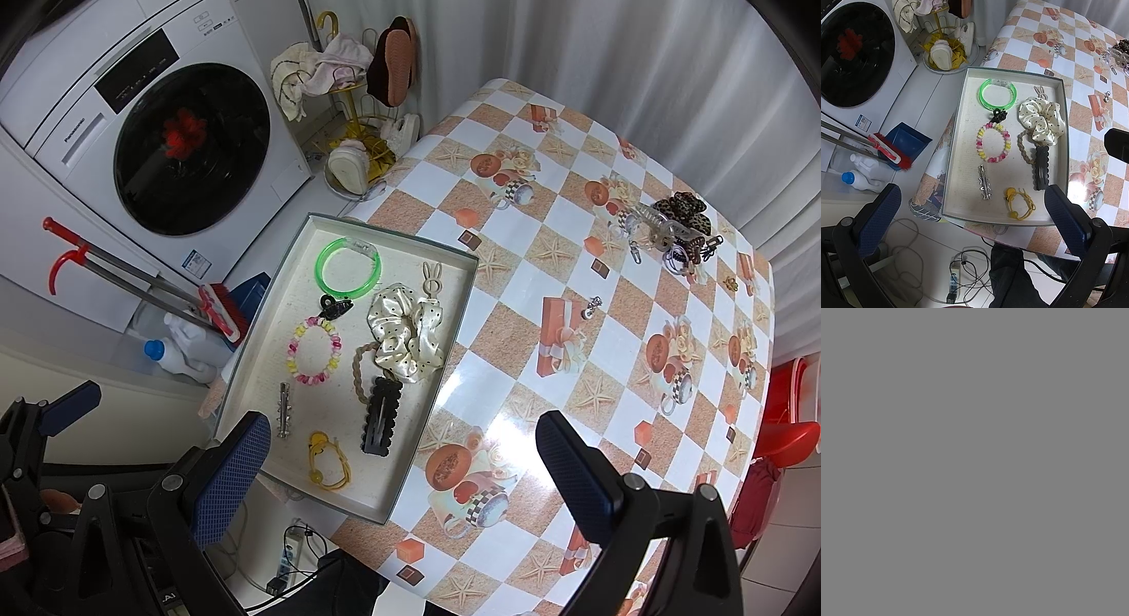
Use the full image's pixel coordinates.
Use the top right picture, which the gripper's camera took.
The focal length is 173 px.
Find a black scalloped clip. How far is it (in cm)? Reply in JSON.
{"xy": [1041, 168], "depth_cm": 29.0}
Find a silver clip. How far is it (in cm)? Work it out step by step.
Position in the image: (984, 182)
Opposite edges: (981, 164), (986, 199)
Size in the image = √((986 - 981)² + (199 - 164)²) = 35 px
Actual size ≈ 6.3 cm
Depth = focal length × actual size / size in the image = 173 × 6.3 / 35 = 31.1 cm
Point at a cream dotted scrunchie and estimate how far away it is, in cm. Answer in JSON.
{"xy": [1043, 118], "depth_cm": 29.5}
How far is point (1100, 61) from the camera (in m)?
0.38
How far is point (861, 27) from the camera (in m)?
0.52
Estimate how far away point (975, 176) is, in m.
0.31
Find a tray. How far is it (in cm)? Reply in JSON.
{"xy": [1060, 140], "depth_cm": 31.0}
